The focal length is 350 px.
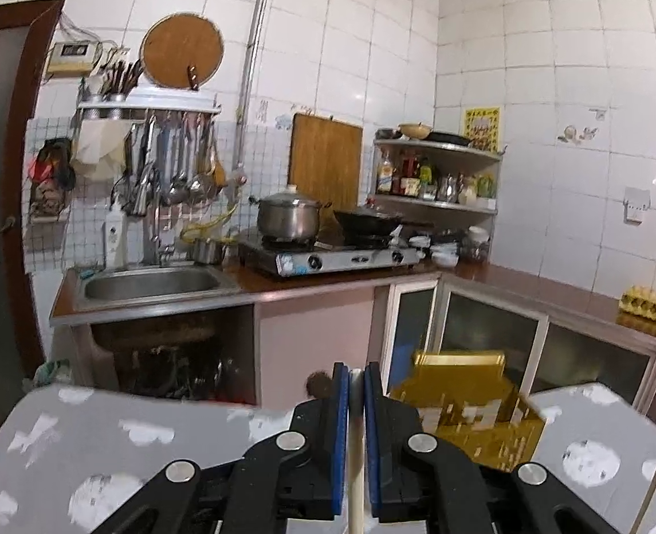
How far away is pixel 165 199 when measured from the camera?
4.107 ft

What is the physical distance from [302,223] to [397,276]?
0.443 metres

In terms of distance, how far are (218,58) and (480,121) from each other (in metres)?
1.552

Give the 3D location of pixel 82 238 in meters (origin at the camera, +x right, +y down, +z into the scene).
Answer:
(-0.986, -0.128, 1.167)

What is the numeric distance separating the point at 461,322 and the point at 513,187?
889mm

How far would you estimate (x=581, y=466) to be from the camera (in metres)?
0.339

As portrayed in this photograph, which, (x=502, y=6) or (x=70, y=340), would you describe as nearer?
(x=70, y=340)

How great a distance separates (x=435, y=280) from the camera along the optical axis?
1576 millimetres

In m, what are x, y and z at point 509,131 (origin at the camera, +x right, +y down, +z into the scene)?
(1.046, -0.819, 1.785)

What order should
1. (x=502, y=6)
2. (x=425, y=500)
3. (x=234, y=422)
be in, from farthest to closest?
1. (x=502, y=6)
2. (x=234, y=422)
3. (x=425, y=500)

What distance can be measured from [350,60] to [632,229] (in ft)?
5.676

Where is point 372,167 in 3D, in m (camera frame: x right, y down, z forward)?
(0.251, -0.572, 1.977)

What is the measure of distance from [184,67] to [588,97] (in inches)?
77.92

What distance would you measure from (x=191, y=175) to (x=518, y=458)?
1.428 m

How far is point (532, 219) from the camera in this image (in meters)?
1.726

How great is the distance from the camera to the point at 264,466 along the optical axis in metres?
0.064

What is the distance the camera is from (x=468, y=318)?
4.940 feet

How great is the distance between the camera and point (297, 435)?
0.245ft

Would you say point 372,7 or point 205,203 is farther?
point 372,7

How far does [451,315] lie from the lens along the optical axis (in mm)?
1573

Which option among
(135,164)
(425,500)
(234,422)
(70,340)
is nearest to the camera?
(425,500)

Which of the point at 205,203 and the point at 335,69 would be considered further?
the point at 335,69

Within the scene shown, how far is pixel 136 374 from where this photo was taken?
51.47 inches
